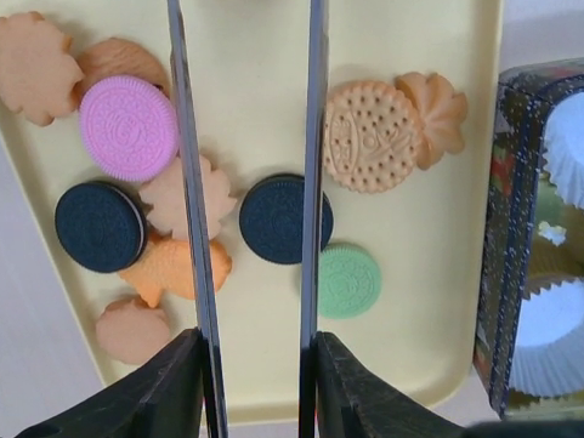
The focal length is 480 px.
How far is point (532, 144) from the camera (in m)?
0.176
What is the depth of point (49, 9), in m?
0.197
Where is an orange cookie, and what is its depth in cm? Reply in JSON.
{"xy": [370, 123], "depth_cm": 20.1}
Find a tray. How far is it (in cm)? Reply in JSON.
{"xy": [247, 34], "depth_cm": 20.0}
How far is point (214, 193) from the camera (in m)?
0.224
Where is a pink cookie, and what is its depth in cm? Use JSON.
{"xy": [128, 125], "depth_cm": 20.5}
